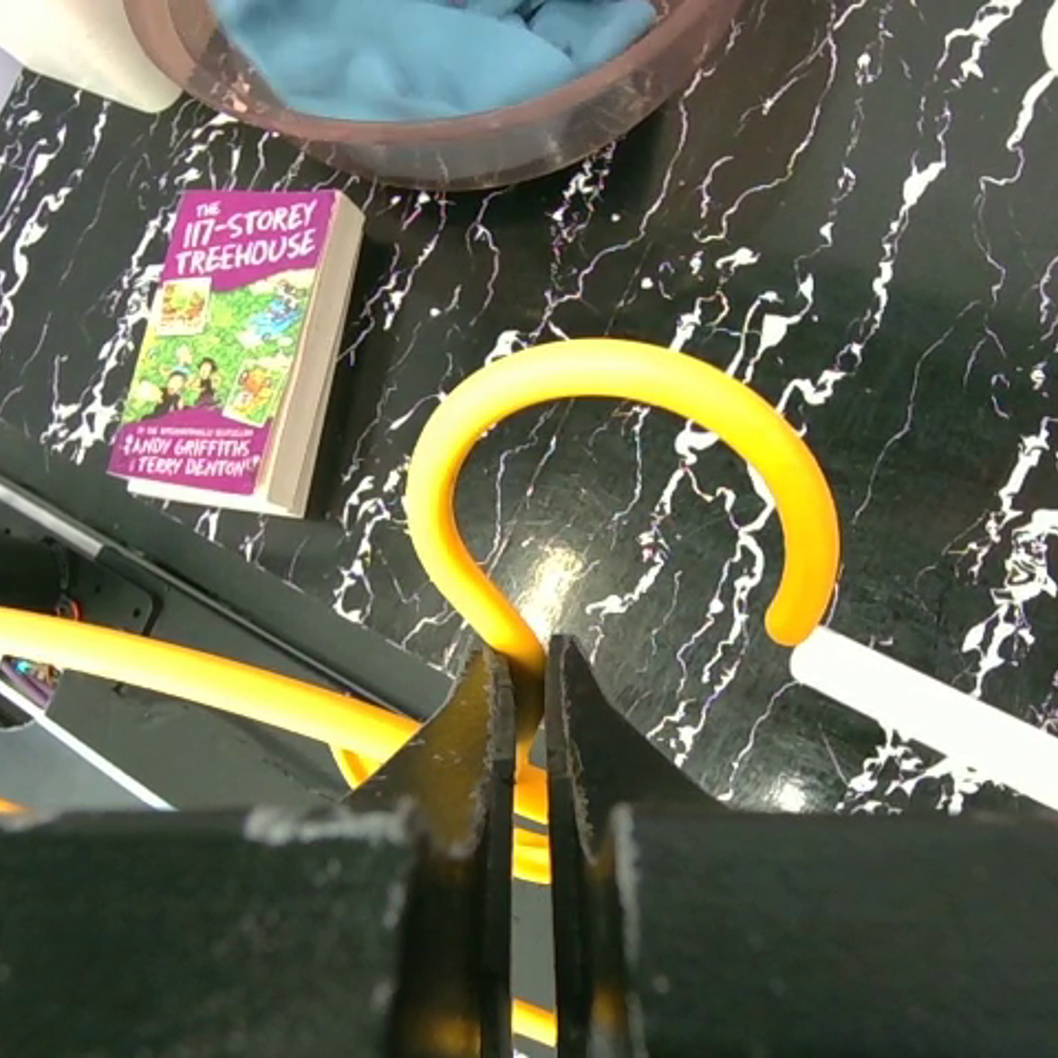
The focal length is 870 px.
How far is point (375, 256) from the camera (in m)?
0.571
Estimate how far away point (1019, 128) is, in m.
0.453
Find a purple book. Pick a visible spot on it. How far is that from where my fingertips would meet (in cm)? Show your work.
Where the fingertips would meet: at (534, 651), depth: about 14.9 cm
Purple book: at (250, 314), depth: about 53.7 cm
Ahead = object depth - fingertip depth = 53.7 - 14.9 = 38.8 cm
Right of the fingertips: about -18.2 cm
Down from the fingertips: about -15.9 cm
Straight-line distance = sqrt(ahead^2 + right^2 + down^2) = sqrt(38.8^2 + (-18.2)^2 + (-15.9)^2) = 45.7 cm
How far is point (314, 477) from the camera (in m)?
0.557
